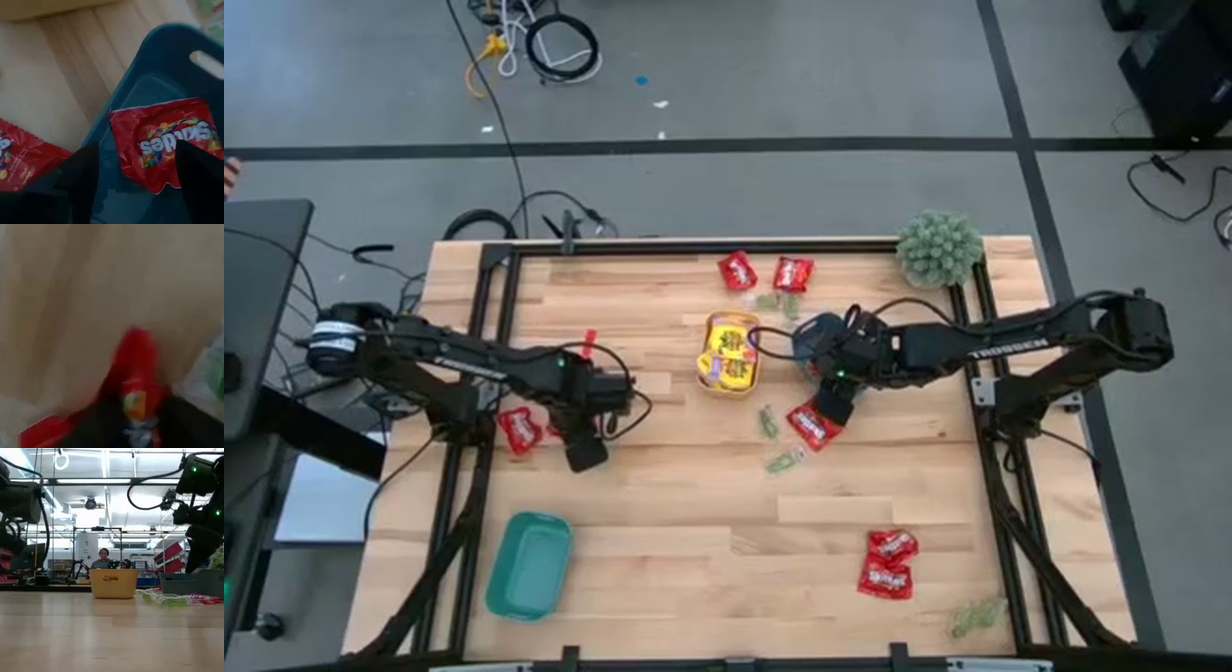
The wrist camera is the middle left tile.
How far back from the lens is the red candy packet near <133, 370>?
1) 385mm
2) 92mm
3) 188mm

2)

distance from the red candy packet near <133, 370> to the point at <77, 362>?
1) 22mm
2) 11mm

1)

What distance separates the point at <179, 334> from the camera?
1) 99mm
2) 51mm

1)

